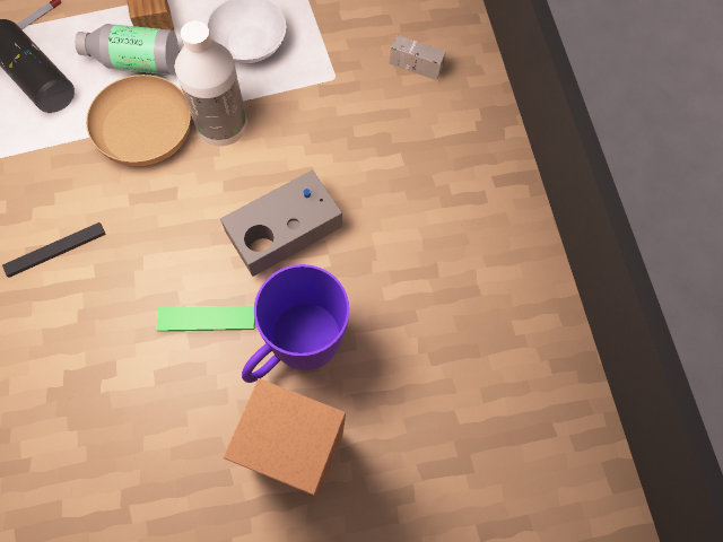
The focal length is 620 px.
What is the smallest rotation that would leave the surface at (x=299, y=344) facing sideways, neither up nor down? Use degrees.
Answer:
90
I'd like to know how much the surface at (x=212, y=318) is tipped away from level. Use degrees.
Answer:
0
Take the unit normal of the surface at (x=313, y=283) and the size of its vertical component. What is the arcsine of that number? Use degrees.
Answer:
4
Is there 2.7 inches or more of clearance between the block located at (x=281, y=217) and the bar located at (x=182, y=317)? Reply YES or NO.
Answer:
NO
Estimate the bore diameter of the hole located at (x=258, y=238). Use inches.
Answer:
1.4
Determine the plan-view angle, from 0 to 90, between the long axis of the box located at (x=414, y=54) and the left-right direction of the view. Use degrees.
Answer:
21
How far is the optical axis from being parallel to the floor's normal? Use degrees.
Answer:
21
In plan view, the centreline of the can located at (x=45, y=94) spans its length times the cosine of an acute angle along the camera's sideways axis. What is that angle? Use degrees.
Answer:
46
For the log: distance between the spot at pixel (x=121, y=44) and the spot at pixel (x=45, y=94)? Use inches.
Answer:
4.5
